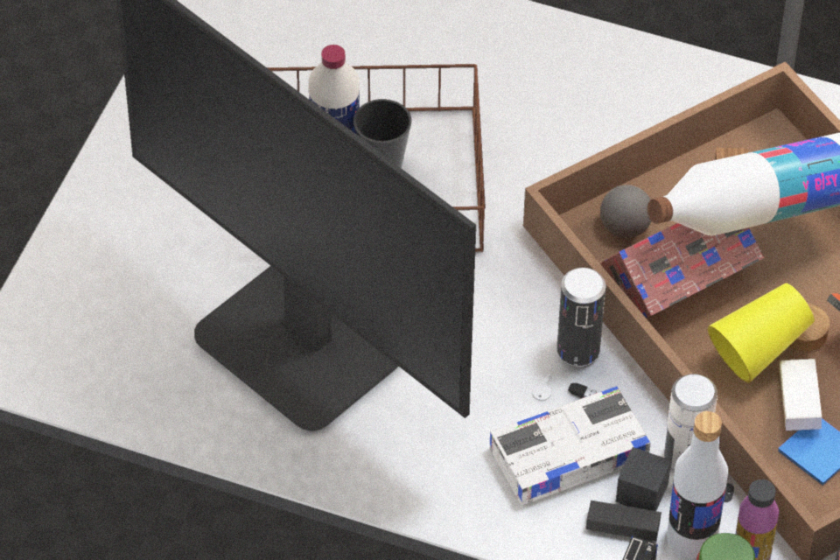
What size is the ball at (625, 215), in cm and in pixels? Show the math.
True size ≈ 6.4 cm
Endpoints: (624, 185), (626, 237)
Apparent size = √((626 - 624)² + (237 - 185)²) = 52 px
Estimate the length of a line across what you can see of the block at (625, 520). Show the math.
True size ≈ 8.3 cm
Endpoints: (588, 514), (659, 526)
Apparent size = √((659 - 588)² + (526 - 514)²) = 72 px
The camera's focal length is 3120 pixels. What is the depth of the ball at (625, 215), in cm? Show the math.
Depth = focal length · true size / apparent size = 3120 · 6.4 / 52 = 384.0 cm
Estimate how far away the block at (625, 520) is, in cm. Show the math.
Depth = focal length · true size / apparent size = 3120 · 8.3 / 72 = 359.7 cm
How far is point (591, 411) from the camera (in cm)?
370.8
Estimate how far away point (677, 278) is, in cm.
378.2
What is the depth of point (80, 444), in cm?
374.4
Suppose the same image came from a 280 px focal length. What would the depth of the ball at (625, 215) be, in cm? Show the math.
Depth = focal length · true size / apparent size = 280 · 6.4 / 52 = 34.5 cm
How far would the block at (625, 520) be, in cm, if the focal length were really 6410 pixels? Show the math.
Depth = focal length · true size / apparent size = 6410 · 8.3 / 72 = 738.9 cm
